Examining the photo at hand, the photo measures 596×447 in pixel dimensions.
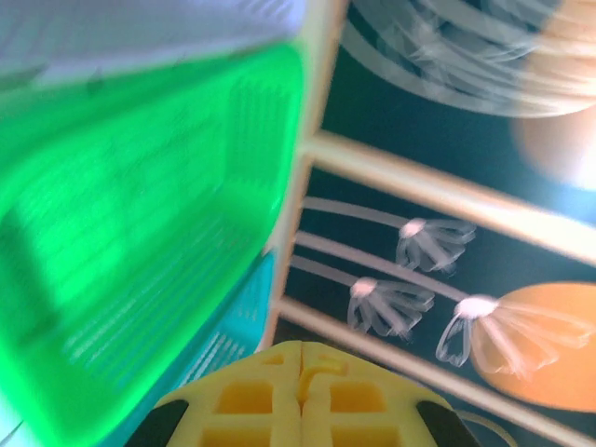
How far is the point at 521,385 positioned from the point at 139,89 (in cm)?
68.3

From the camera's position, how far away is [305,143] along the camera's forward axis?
510mm

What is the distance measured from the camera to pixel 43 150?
0.560 feet

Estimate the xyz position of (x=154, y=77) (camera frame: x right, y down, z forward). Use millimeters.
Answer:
(-87, -91, 225)

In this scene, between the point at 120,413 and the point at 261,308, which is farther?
the point at 261,308

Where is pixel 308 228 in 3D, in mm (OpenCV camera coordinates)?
(20, 5, 591)

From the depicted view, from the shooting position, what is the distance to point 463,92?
39.9cm

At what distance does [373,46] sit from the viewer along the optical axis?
0.41 m

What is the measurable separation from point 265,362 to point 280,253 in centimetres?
56.9

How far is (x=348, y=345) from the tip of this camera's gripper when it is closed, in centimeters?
65.8

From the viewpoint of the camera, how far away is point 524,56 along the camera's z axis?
361 millimetres

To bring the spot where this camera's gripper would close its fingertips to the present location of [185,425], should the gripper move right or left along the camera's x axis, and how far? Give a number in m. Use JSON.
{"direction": "left", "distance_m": 0.019}

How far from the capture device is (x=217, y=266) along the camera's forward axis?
0.45 metres

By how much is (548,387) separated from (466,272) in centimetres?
25.0

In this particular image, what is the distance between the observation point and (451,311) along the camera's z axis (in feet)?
1.86

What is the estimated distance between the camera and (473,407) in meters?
0.67

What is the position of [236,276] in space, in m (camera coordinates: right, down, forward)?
(-0.075, 0.063, 0.458)

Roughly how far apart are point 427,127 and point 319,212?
20.3 cm

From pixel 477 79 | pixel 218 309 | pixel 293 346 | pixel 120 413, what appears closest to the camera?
pixel 293 346

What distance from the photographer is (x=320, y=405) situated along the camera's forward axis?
2.51 inches

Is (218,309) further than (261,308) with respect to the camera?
No

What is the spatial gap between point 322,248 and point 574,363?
0.40m

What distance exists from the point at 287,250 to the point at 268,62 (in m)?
0.36

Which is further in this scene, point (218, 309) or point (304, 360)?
point (218, 309)

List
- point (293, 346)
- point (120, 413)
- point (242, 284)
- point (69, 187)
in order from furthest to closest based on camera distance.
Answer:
point (242, 284) > point (120, 413) > point (69, 187) > point (293, 346)

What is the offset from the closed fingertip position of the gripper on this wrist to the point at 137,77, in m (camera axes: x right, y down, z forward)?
(-0.096, -0.122, 0.123)

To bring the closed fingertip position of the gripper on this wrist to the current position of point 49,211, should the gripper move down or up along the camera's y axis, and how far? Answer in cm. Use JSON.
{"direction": "up", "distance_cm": 4.5}
